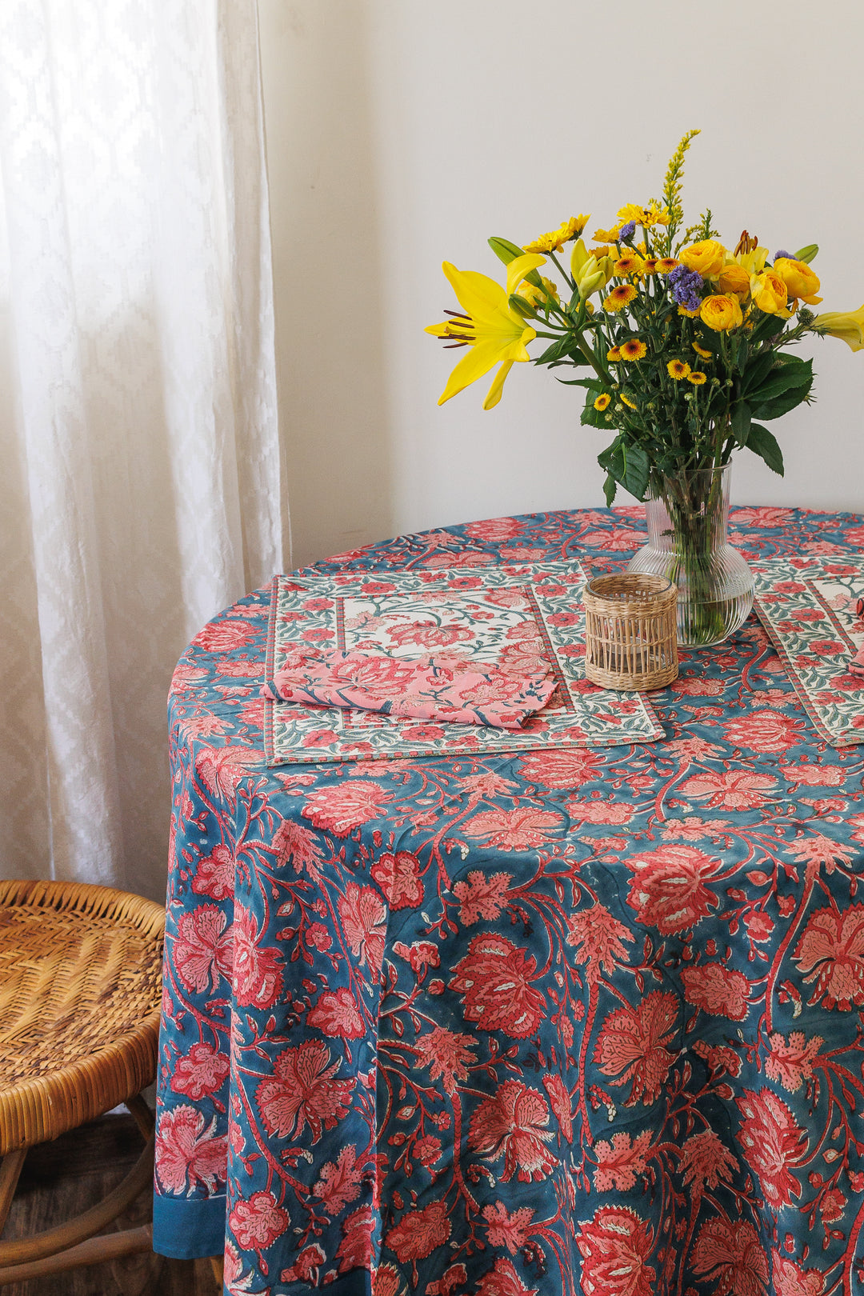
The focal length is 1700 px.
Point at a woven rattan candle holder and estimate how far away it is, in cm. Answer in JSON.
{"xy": [631, 631], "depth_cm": 177.6}
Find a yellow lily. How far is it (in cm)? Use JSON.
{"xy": [486, 327], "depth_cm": 184.4}
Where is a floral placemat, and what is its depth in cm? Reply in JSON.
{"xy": [451, 627], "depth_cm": 198.2}
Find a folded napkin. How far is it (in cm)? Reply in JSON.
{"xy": [412, 686], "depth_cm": 183.1}
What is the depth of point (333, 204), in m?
2.440
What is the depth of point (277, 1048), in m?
1.671
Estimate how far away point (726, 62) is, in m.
2.345
